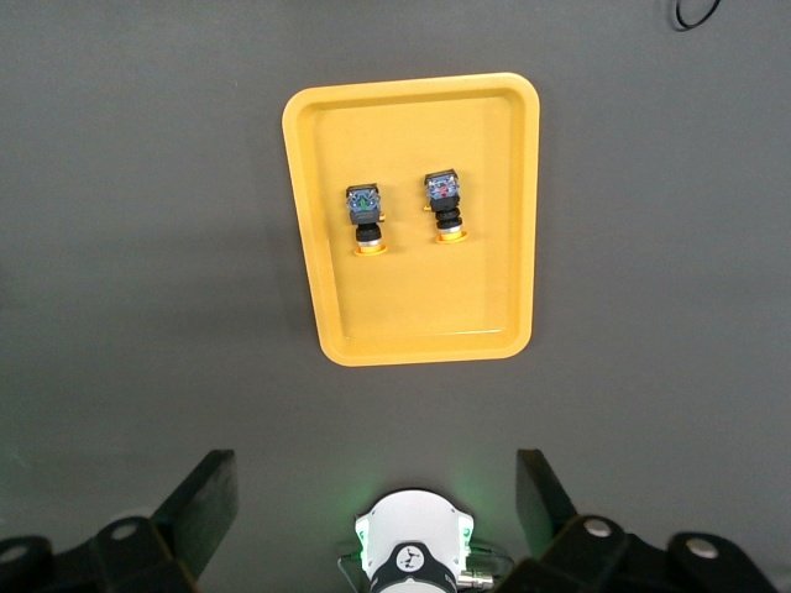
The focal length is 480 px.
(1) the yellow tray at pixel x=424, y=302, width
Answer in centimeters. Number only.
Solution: 26.2
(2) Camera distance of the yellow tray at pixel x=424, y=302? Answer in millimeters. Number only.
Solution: 609
